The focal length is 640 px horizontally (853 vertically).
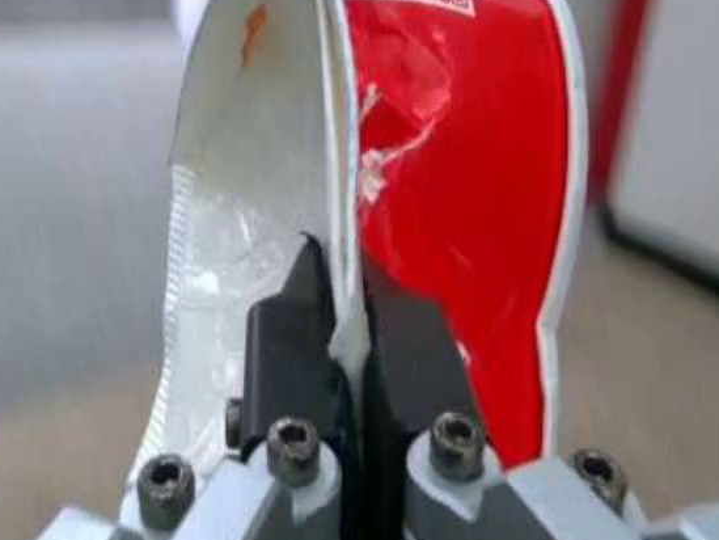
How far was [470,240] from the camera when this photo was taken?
0.162m

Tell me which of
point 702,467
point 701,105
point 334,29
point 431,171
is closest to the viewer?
point 334,29

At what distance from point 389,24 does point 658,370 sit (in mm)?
768

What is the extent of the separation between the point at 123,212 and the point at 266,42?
0.910 m

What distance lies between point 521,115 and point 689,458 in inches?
24.97

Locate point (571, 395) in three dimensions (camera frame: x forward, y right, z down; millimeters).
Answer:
(762, 239, 109)

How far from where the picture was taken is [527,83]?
0.548 feet

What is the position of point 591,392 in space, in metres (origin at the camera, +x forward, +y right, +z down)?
(0.770, 0.263, 0.107)

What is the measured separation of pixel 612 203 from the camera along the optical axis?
122.1cm

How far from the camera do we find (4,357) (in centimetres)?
68.8

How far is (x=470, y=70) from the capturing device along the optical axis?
0.544ft

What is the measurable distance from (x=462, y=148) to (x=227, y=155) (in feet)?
0.223

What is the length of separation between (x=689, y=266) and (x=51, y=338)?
971mm

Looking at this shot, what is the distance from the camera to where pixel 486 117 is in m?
0.165

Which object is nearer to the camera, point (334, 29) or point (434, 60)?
point (334, 29)

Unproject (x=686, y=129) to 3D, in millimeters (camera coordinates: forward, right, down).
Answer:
(1098, 520, -169)

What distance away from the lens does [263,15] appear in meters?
0.165

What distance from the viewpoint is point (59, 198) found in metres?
1.007

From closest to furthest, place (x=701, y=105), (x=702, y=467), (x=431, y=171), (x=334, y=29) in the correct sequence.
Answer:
1. (x=334, y=29)
2. (x=431, y=171)
3. (x=702, y=467)
4. (x=701, y=105)

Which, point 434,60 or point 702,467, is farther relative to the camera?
point 702,467

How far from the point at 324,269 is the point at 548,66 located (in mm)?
76

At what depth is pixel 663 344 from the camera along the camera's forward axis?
87.9cm

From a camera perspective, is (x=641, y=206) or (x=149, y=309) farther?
(x=641, y=206)
